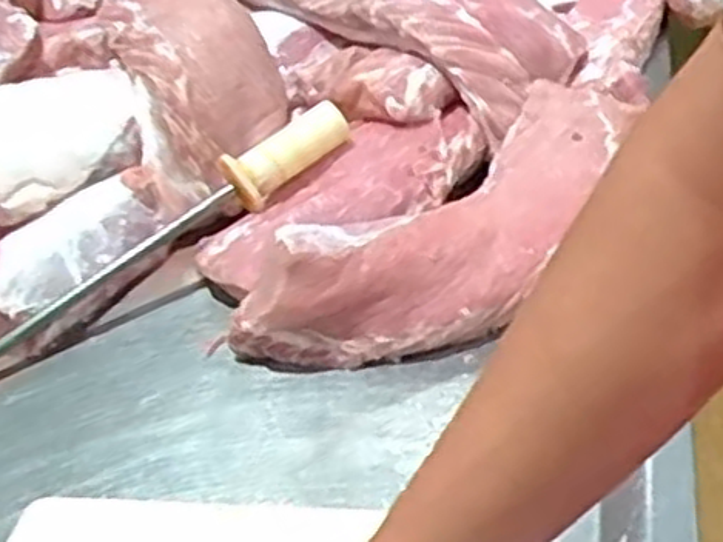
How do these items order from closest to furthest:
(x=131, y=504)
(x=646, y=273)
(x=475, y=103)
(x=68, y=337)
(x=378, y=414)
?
1. (x=646, y=273)
2. (x=131, y=504)
3. (x=378, y=414)
4. (x=68, y=337)
5. (x=475, y=103)

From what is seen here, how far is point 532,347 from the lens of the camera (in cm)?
33.7

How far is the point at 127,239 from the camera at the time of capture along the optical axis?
0.80 m

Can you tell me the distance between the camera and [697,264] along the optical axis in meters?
0.32

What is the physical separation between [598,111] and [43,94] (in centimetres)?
46.3

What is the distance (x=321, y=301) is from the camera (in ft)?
2.20

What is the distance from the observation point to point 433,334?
0.68 meters

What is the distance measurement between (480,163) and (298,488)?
0.34m

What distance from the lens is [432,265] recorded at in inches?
26.81

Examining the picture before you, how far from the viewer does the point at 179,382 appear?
2.297 feet

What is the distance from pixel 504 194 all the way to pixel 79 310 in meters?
0.33

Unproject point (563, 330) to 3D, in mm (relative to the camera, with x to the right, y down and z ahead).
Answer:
(67, 20, 331)

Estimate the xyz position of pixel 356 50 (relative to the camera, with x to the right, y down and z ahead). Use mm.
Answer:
(-4, -197, 891)

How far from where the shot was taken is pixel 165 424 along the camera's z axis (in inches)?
26.39

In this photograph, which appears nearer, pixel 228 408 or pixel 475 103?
pixel 228 408

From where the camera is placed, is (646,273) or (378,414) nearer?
(646,273)

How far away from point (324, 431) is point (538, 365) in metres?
0.33

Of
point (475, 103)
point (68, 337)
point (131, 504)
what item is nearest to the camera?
point (131, 504)

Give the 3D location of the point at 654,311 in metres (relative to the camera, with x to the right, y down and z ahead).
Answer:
(0.095, 0.013, 0.326)

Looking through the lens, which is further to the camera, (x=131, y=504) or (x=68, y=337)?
(x=68, y=337)

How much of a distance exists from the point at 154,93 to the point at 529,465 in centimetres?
57.7

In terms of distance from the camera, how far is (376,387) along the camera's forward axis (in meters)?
0.68
